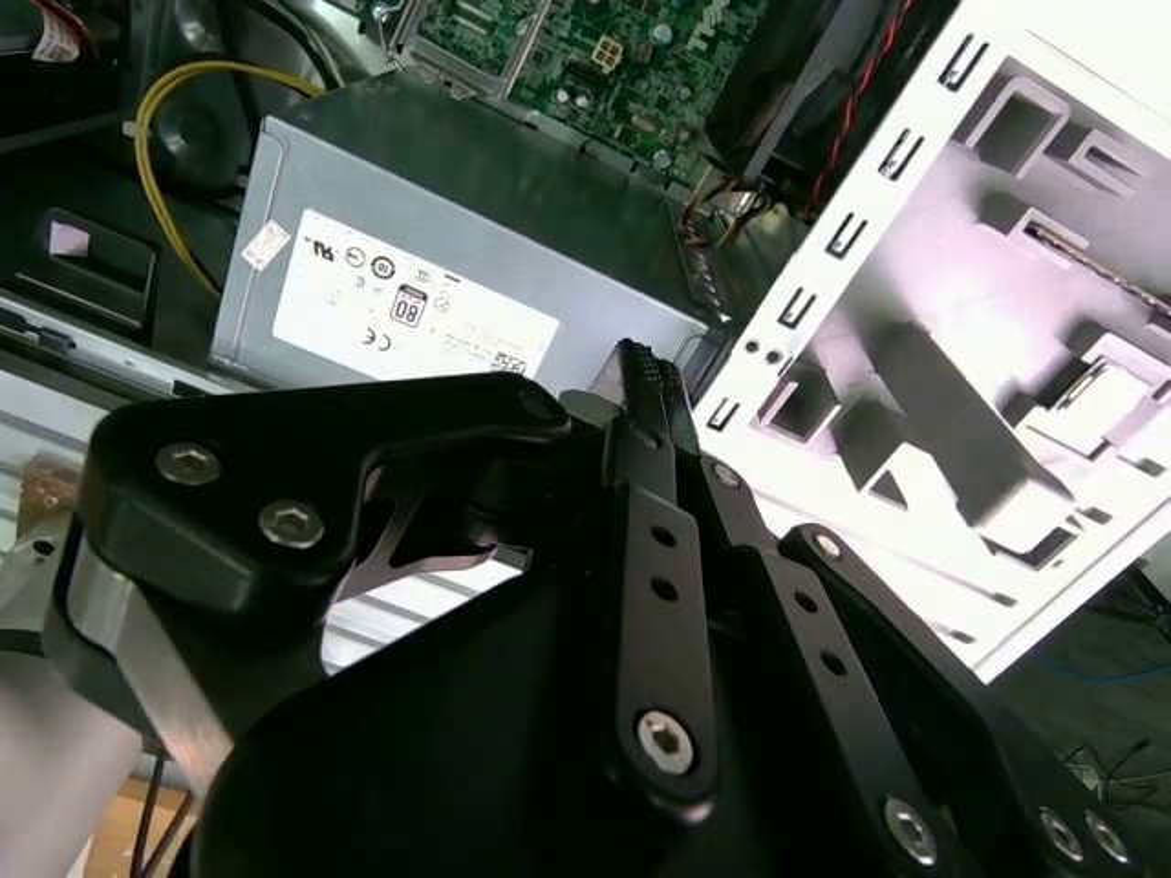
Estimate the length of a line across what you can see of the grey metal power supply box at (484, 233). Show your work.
Real size ≈ 15.0 cm
Endpoints: (241, 228), (674, 237)
Size in the image = √((674 − 241)² + (237 − 228)²) = 433 px
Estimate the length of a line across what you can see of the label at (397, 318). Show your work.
Real size ≈ 7.7 cm
Endpoints: (287, 271), (532, 376)
Size in the image = √((532 − 287)² + (376 − 271)²) = 267 px
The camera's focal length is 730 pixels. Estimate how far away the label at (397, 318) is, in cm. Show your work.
Distance from the camera = focal length × real size ÷ size in the image = 730 × 7.7 ÷ 267 = 21.1 cm
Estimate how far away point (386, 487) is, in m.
0.096
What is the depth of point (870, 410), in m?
0.395
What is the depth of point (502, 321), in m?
0.214
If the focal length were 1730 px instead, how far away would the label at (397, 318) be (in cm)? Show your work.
Distance from the camera = focal length × real size ÷ size in the image = 1730 × 7.7 ÷ 267 = 49.9 cm
